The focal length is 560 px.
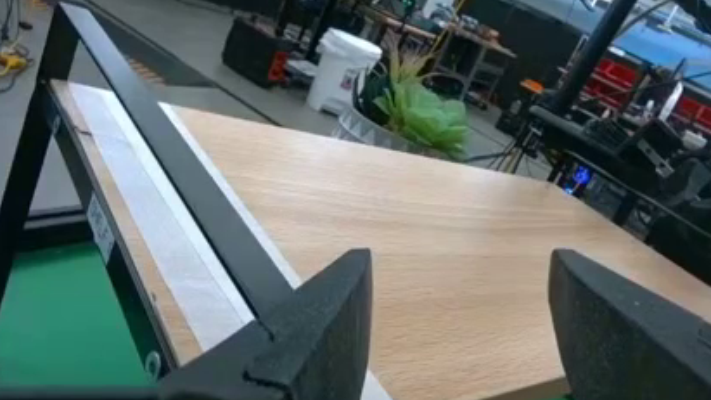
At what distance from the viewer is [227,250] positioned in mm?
169

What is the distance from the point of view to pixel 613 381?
3.06 inches

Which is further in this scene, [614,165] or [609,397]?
[614,165]

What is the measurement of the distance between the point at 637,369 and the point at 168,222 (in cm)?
14.3

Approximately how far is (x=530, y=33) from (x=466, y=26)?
60.0cm

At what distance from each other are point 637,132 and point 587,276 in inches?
21.62

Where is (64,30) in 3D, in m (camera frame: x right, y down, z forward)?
(-0.126, -0.074, 0.254)

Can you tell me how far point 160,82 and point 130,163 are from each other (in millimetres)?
3259

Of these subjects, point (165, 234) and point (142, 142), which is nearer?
point (165, 234)

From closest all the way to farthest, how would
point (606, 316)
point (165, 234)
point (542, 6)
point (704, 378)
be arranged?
point (704, 378) → point (606, 316) → point (165, 234) → point (542, 6)

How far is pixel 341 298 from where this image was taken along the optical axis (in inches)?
3.26

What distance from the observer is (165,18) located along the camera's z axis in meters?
4.496

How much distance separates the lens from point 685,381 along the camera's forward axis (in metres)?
0.060

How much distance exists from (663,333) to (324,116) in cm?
391.8

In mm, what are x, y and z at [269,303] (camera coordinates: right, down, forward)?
(-23, 28, 155)

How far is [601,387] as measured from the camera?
0.082 metres

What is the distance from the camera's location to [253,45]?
13.243ft

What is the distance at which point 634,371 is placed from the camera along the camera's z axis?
0.071 m

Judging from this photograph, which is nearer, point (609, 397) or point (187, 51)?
point (609, 397)

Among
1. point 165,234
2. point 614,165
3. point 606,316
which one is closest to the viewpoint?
point 606,316

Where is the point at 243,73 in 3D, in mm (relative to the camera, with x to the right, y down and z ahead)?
(-800, -914, 4100)

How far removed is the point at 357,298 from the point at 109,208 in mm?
112

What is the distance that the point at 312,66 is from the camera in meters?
4.309
